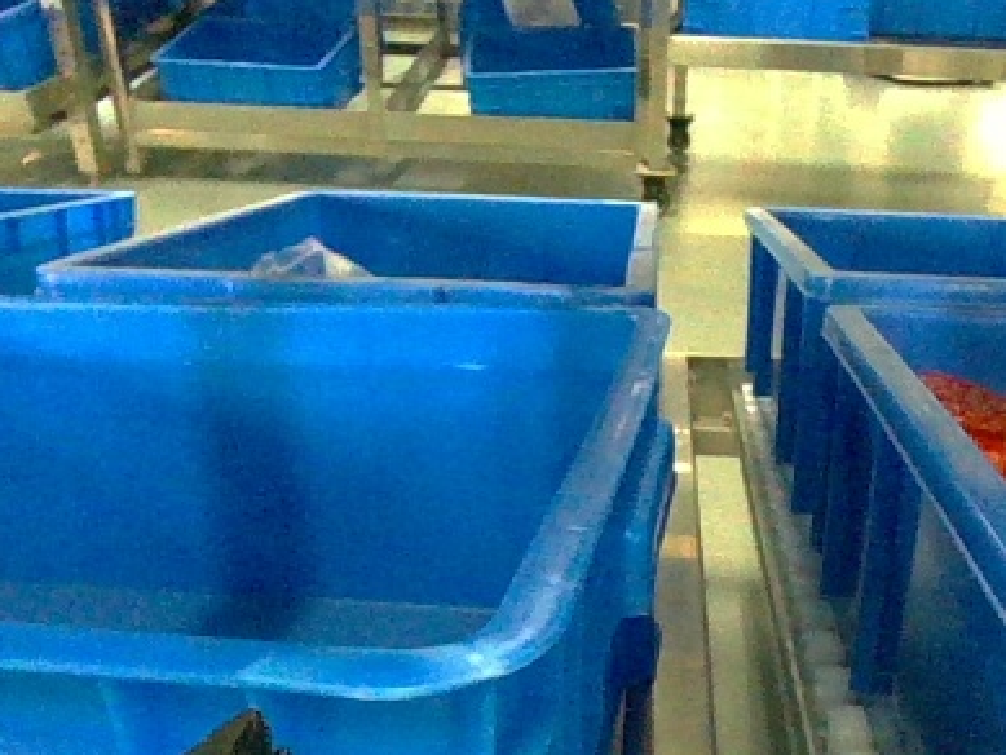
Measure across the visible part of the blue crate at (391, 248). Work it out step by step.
True size ≈ 35.3 cm
Opposite edges: (120, 245), (655, 251)
Size in the image = sqrt((655 - 120)^2 + (251 - 245)^2) = 535 px
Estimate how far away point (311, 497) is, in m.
0.522
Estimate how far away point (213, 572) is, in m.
0.547
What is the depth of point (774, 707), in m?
0.628
